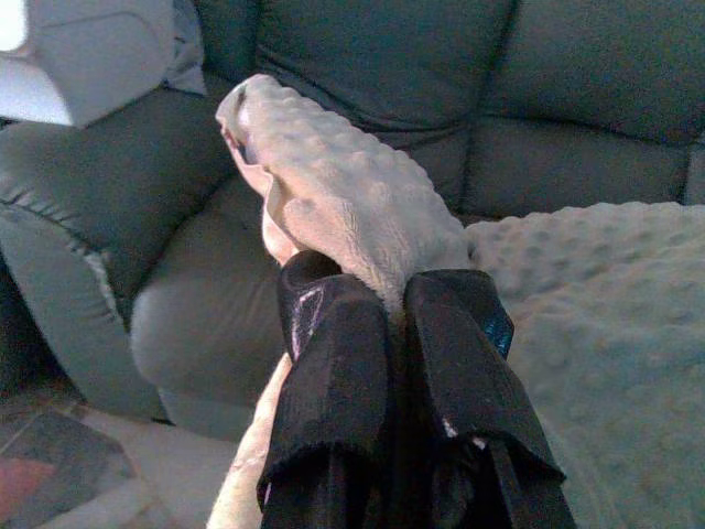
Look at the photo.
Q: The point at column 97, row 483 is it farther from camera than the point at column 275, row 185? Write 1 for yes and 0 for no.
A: 1
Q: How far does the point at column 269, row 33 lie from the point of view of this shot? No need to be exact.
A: Roughly 93 cm.
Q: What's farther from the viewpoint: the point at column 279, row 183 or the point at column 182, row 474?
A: That would be the point at column 182, row 474.
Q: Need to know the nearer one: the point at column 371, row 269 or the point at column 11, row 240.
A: The point at column 371, row 269 is the nearer one.
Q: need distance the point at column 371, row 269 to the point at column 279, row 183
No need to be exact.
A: ~5 cm
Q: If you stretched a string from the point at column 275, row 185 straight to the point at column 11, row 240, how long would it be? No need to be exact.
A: approx 64 cm
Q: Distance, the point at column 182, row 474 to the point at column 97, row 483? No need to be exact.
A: Looks like 15 cm.
